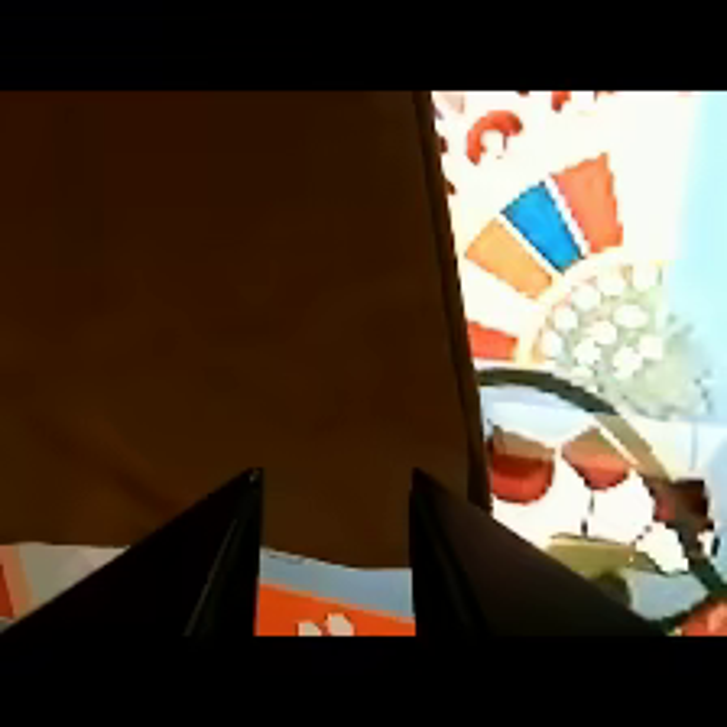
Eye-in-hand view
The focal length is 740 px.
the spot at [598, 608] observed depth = 104 mm
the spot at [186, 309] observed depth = 304 mm
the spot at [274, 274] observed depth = 281 mm
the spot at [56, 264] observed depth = 326 mm
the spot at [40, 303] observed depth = 338 mm
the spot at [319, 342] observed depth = 285 mm
